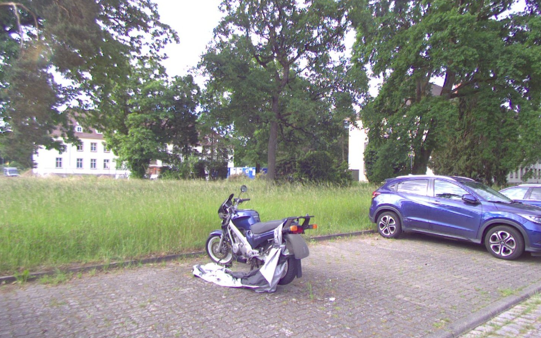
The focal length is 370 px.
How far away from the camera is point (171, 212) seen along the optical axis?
293 inches

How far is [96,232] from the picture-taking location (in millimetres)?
6361

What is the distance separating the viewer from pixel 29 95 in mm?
17332

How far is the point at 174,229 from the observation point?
24.2 feet

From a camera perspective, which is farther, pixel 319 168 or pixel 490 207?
pixel 319 168

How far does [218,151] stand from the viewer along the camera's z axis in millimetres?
48189

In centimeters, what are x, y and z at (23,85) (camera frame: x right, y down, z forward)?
(-1128, -365, 1714)

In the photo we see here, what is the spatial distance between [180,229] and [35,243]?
7.83 ft

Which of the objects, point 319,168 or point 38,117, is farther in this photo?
point 319,168

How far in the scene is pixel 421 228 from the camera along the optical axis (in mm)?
8780

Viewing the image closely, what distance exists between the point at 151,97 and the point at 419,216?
1726 inches

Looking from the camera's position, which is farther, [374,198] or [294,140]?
[294,140]

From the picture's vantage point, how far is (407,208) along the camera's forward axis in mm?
9021

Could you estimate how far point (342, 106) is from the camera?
72.7ft

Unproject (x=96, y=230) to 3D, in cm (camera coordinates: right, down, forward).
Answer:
(-297, 101, 636)

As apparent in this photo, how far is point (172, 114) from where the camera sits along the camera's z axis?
53370 mm

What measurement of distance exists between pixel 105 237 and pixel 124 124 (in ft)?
158

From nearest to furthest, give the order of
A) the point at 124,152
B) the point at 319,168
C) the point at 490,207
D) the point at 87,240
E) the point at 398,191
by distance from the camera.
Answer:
the point at 87,240 → the point at 490,207 → the point at 398,191 → the point at 319,168 → the point at 124,152

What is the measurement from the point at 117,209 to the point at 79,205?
74 cm

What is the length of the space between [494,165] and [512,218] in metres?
40.6

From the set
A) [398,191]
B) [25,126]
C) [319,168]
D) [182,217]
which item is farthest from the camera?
[319,168]

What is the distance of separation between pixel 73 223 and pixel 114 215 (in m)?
0.68

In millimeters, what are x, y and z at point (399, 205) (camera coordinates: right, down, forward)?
(3161, 866, 9188)
